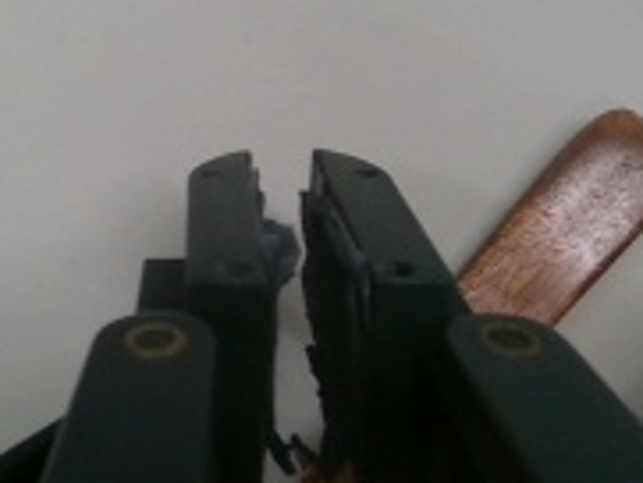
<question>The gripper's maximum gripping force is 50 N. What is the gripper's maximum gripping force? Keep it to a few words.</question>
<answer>50 N</answer>
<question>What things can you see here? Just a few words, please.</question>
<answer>Black gripper, brown wooden object, pale surface</answer>
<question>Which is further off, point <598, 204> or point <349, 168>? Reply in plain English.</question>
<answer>Between point <598, 204> and point <349, 168>, the greater distance from the camera belongs to point <598, 204>.</answer>
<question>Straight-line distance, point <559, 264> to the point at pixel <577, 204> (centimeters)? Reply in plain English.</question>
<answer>Going straight from point <559, 264> to the point at pixel <577, 204> covers 1.0 cm.</answer>
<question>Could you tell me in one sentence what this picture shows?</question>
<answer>A dark two-fingered gripper is held over a pale surface, with a brown wooden object partly in view on the right.</answer>
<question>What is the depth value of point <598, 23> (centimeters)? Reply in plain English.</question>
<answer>From the lens, point <598, 23> is about 13.8 cm away.</answer>
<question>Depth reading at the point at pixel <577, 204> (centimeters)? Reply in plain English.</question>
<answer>The point at pixel <577, 204> has a depth from the camera of 12.5 cm.</answer>
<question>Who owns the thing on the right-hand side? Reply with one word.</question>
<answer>Unknown</answer>
